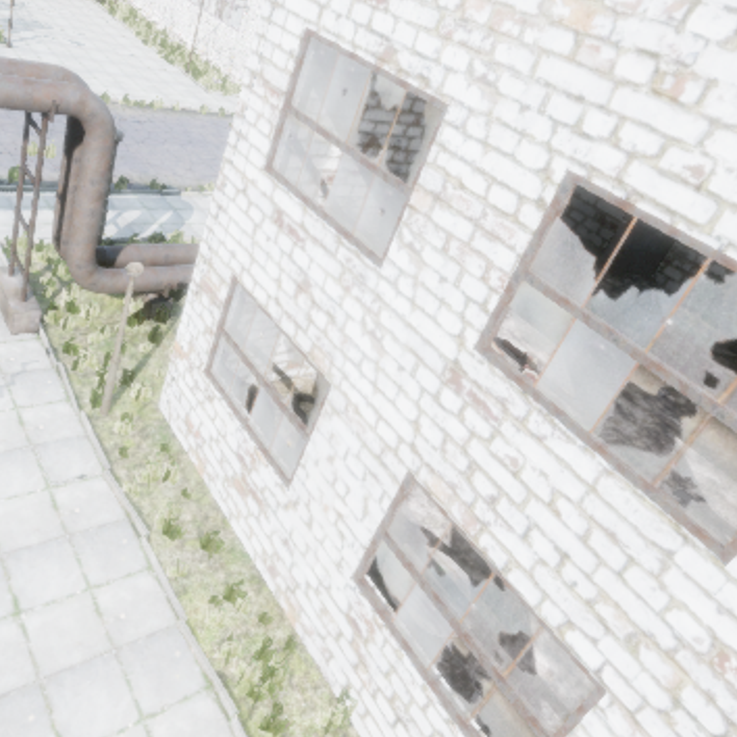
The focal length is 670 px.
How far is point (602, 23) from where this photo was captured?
585 cm

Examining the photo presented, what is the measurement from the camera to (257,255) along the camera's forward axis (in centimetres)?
1010

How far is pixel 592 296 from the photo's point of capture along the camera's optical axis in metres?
13.3

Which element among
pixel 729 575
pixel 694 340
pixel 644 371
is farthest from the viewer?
pixel 694 340

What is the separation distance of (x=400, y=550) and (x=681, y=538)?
3.59m

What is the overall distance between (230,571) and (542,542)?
574cm

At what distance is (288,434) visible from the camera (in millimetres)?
12775

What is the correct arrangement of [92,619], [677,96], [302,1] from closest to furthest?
[677,96] → [302,1] → [92,619]

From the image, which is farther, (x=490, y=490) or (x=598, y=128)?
(x=490, y=490)

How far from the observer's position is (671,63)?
18.1ft

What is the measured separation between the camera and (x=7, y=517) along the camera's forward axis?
1015 centimetres

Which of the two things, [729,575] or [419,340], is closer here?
[729,575]

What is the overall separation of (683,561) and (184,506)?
26.4ft

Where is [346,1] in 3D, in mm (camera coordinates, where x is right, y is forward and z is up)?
(-285, 7955, 4657)

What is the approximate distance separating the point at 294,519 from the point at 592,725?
4686 millimetres

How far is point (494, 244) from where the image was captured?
7.02m

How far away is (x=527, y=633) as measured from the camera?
11.9 metres

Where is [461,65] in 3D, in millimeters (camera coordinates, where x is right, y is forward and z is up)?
(968, 6933, 3250)

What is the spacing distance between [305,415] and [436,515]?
313 cm

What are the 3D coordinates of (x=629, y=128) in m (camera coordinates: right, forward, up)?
(2.23, 5.85, 2.11)

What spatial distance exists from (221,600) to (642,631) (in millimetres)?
6162

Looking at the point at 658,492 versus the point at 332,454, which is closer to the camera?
the point at 658,492

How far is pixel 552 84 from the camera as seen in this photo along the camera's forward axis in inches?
247
